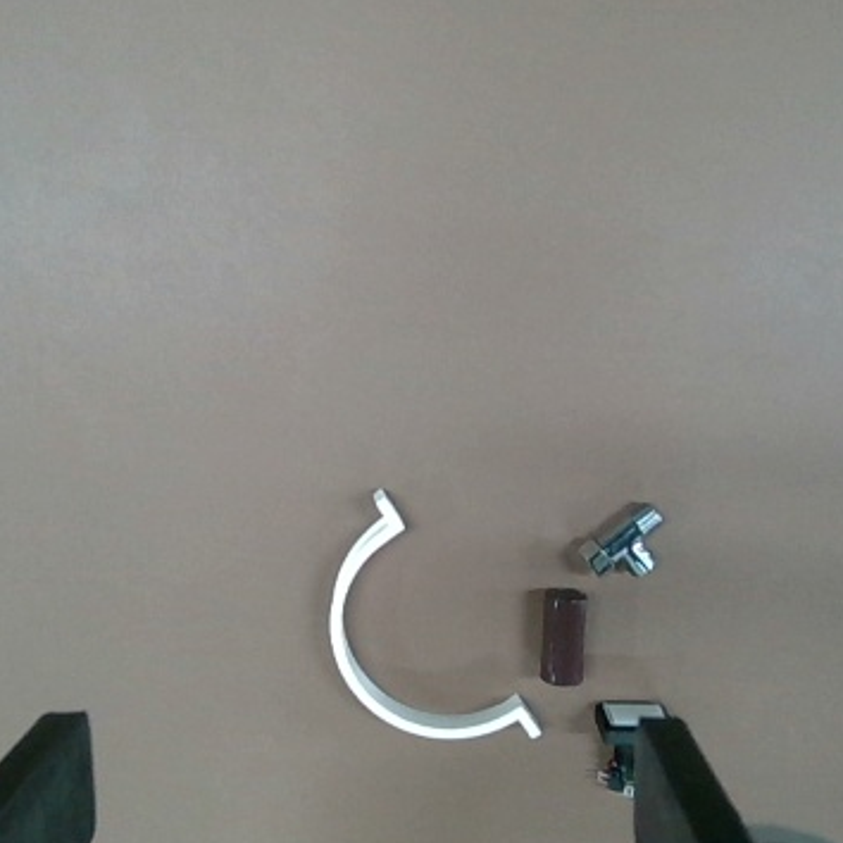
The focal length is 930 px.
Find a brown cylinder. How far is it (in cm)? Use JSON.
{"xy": [565, 606], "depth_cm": 61.9}
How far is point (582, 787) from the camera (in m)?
0.659
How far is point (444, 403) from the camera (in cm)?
62.4
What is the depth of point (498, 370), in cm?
62.3
